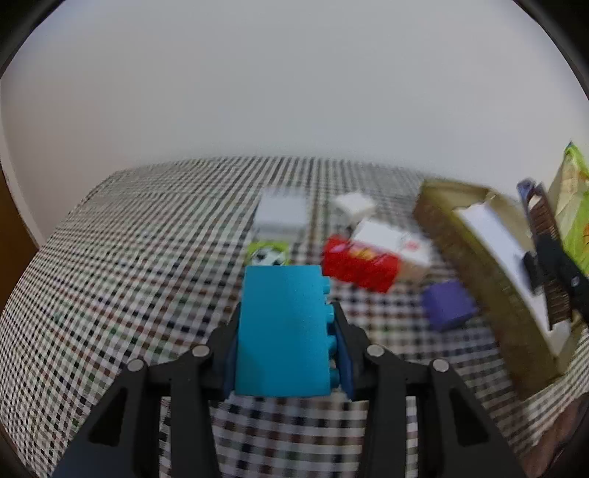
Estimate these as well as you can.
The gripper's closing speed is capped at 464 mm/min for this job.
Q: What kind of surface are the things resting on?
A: They are on a surface with a dark and light checked or woven pattern.
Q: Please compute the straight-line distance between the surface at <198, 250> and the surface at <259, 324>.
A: 0.17 metres
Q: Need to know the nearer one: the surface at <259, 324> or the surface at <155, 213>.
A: the surface at <259, 324>
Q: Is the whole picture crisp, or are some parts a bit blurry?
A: Some parts are blurry
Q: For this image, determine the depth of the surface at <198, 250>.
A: 0.24 metres
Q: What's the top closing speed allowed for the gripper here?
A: The gripper may close at up to 464 mm/min.
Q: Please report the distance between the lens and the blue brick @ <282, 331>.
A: 0.10 metres
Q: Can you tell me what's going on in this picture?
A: A bright blue block is in front of a dark gripper, with several small coloured blocks and an open box on a patterned surface behind it.
